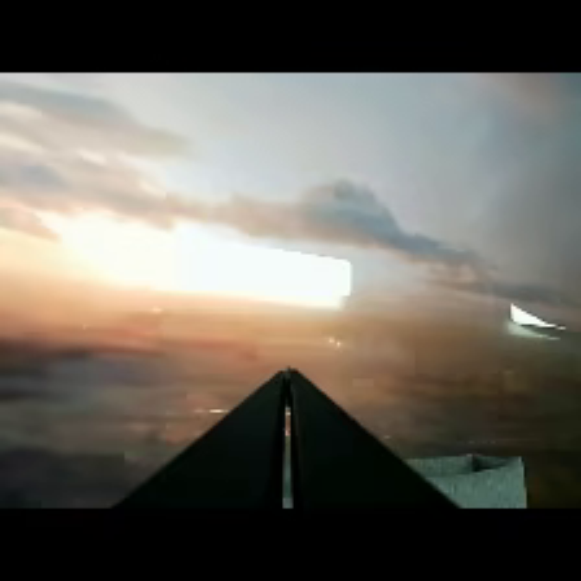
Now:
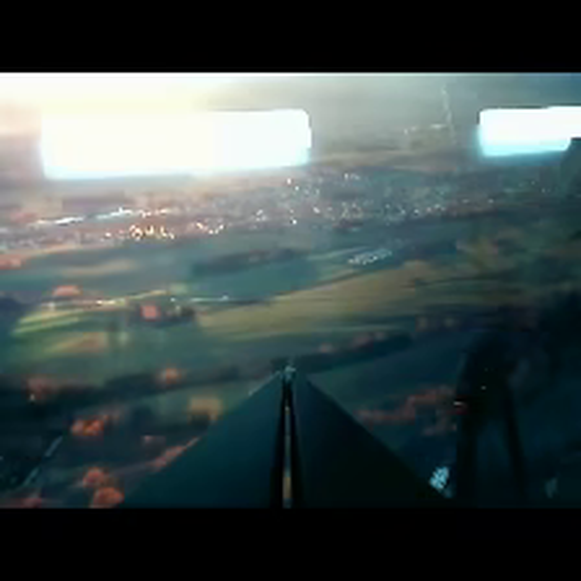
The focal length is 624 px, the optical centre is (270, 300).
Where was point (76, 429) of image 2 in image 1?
out of view
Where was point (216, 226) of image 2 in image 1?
hidden
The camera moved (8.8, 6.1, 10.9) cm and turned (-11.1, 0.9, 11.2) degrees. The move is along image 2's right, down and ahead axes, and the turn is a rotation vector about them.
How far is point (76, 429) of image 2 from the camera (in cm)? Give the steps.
In image 1: out of view, so can't triangulate
Depth ≈ 38.1 cm
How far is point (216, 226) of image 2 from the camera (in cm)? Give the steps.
In image 1: hidden, so can't triangulate
Depth ≈ 43.1 cm
